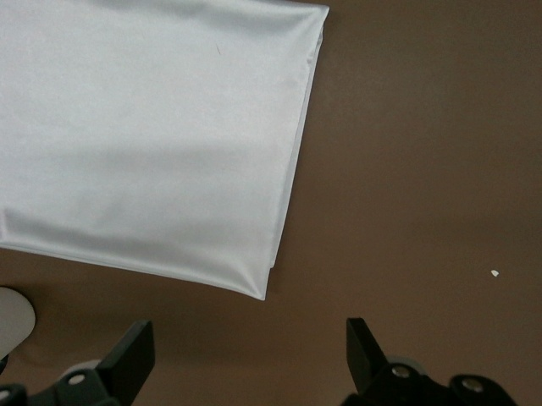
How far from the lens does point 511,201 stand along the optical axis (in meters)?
0.405

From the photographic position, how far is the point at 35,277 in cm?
43.9

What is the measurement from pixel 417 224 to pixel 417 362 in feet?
0.668

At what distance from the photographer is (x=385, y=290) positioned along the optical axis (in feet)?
1.426

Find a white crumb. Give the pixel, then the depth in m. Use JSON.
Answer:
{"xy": [494, 272], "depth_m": 0.427}

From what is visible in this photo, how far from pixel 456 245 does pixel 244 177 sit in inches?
11.25

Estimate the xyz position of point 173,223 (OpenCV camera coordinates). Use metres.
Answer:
(-0.126, 0.025, 0.414)

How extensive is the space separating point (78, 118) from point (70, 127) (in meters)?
0.014

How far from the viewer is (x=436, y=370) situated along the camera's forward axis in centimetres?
46.1

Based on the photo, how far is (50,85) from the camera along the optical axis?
382 millimetres

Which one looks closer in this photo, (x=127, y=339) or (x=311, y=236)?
(x=127, y=339)

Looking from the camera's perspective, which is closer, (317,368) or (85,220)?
(85,220)

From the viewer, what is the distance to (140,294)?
0.441m

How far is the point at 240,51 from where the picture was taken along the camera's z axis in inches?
14.54

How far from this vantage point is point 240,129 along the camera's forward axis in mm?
389

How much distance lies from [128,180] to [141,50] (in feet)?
0.502

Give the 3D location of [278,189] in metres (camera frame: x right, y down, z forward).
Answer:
(0.006, -0.019, 0.403)

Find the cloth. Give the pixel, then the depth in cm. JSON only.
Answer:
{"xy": [261, 291], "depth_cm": 42.5}
